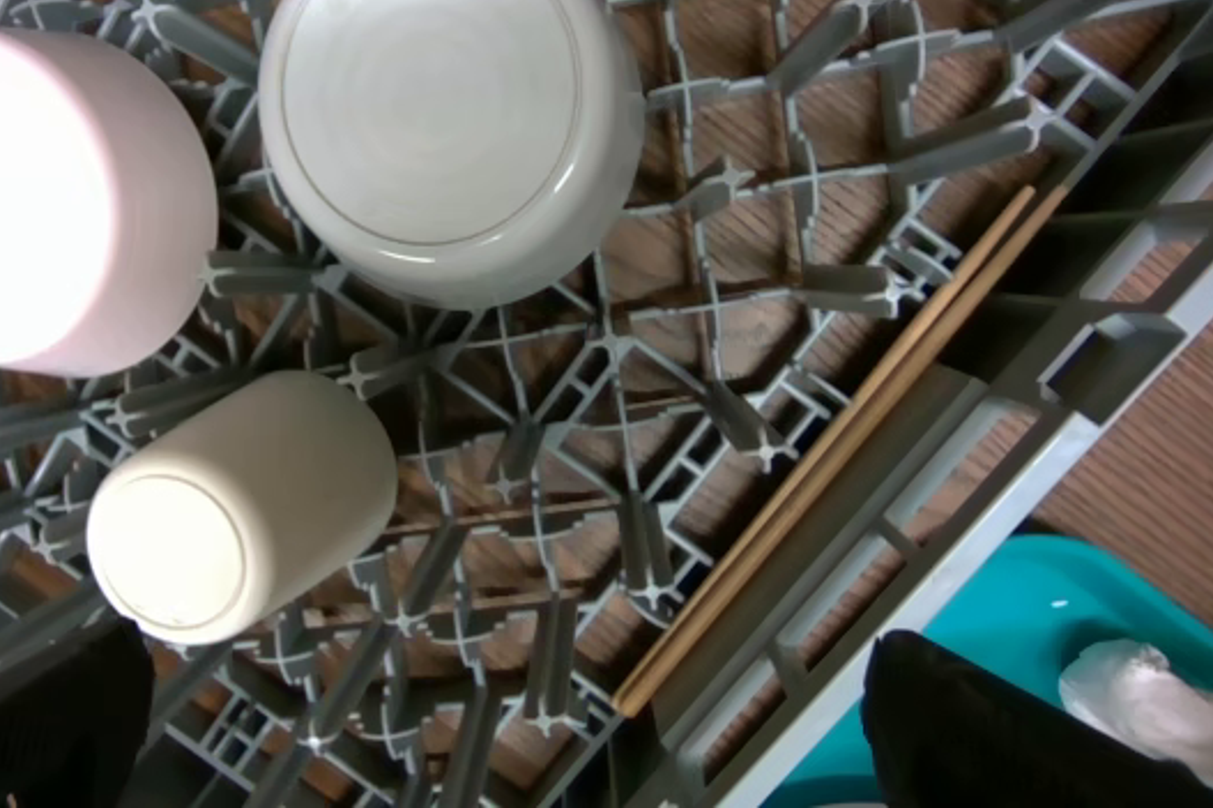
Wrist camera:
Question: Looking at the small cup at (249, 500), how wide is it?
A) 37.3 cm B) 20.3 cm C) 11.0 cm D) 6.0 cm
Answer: D)

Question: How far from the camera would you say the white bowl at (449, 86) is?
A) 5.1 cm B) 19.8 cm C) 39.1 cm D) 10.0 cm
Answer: B)

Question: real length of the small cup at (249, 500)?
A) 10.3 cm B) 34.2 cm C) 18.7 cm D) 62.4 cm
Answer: A)

